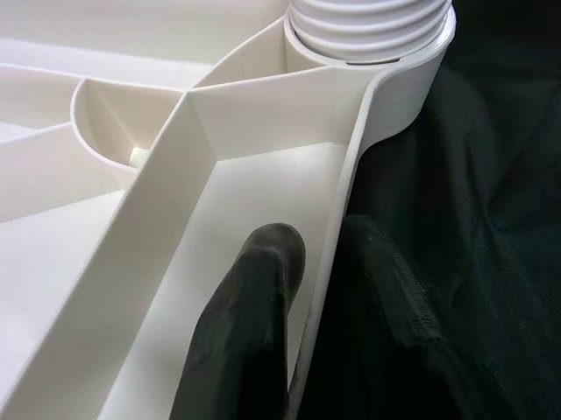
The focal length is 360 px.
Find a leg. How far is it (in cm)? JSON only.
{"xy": [372, 26], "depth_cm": 10.1}
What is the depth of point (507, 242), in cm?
10.9
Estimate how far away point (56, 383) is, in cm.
9.1
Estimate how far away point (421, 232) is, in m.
0.117
